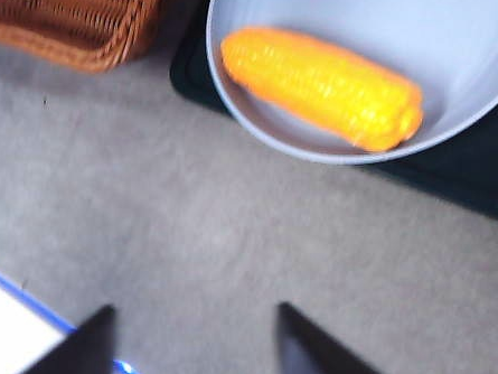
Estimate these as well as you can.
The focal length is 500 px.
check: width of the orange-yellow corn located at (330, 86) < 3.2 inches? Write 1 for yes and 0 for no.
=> 1
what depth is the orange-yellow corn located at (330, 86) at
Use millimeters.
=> 282 millimeters
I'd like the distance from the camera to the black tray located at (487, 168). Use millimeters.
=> 279 millimeters
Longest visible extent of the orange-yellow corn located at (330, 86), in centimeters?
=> 13 centimeters
